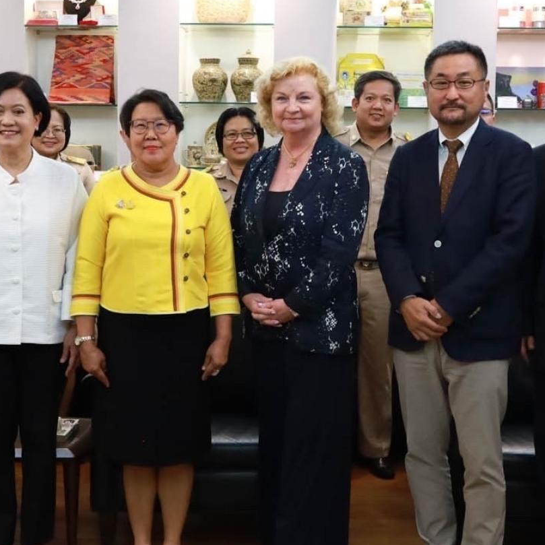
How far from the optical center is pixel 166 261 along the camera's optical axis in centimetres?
279

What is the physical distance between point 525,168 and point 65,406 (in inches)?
101

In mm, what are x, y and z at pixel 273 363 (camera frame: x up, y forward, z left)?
(-290, 2904, -3)

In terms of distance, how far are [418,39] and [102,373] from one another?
3538 millimetres

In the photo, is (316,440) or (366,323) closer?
(316,440)

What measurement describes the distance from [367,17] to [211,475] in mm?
3316

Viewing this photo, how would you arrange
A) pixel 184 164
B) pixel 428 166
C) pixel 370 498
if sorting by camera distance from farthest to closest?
pixel 184 164 > pixel 370 498 > pixel 428 166

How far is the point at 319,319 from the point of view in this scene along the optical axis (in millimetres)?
2791

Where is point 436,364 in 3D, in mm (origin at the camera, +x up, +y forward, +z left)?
(-285, 2811, -512)

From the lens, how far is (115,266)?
9.25 feet

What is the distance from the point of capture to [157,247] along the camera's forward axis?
2783mm

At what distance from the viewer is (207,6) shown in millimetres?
5549

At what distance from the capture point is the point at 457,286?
263cm

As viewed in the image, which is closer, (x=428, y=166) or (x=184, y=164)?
(x=428, y=166)

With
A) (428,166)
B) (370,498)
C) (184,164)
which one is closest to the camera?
(428,166)

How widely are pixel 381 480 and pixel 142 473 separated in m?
1.45

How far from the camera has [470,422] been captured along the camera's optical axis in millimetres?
2739

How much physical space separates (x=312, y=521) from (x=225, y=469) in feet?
1.53

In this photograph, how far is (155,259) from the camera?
9.14ft

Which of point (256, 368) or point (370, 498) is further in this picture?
point (370, 498)

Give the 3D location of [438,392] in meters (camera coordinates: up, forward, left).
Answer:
(-0.38, 2.83, -0.52)

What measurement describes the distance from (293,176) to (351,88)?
2.85 meters

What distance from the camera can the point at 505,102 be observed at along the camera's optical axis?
551 cm
